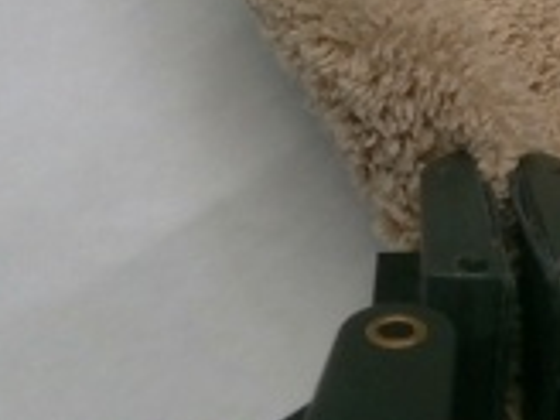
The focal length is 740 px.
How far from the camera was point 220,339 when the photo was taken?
0.129m

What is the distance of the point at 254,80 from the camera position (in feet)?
0.483

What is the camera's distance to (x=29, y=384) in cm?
12.7

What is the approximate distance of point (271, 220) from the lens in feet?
0.448

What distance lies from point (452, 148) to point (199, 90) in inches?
2.48

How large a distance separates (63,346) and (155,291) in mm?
16

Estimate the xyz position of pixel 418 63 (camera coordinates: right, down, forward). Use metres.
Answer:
(0.019, -0.020, 0.100)

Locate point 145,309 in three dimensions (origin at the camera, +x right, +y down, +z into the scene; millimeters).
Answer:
(-22, 16, 131)

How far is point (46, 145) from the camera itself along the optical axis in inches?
5.63

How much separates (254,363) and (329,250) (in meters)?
0.023

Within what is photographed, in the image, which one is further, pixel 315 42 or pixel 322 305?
pixel 322 305

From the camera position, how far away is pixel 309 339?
5.06 inches

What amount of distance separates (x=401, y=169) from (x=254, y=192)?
0.150 ft

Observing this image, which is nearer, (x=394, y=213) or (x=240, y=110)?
(x=394, y=213)

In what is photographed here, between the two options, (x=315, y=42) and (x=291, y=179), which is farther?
(x=291, y=179)

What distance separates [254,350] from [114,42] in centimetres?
6.6

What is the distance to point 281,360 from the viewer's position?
12.7 cm

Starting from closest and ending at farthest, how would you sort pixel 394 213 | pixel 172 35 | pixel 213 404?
pixel 394 213
pixel 213 404
pixel 172 35

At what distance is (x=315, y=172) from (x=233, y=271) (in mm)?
24

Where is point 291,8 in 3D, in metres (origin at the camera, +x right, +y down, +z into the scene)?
(0.002, -0.028, 0.102)

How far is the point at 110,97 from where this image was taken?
0.479 ft

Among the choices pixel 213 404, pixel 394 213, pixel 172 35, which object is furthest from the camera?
pixel 172 35

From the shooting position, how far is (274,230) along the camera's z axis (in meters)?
0.136
